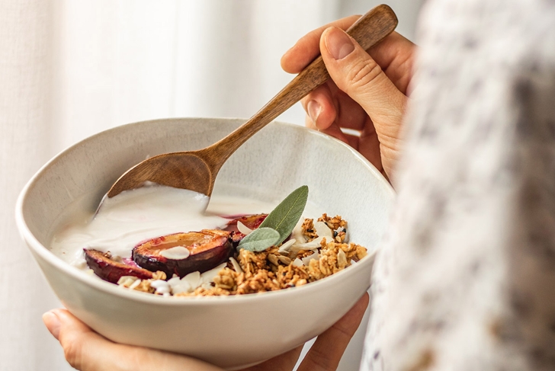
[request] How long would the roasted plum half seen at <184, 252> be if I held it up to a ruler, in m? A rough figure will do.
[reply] 0.05 m.
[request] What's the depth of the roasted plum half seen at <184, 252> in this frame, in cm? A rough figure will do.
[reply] 37 cm.
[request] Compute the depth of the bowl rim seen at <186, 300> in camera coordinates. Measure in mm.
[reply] 305 mm.
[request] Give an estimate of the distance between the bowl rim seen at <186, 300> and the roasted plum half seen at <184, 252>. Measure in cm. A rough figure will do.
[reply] 7 cm.
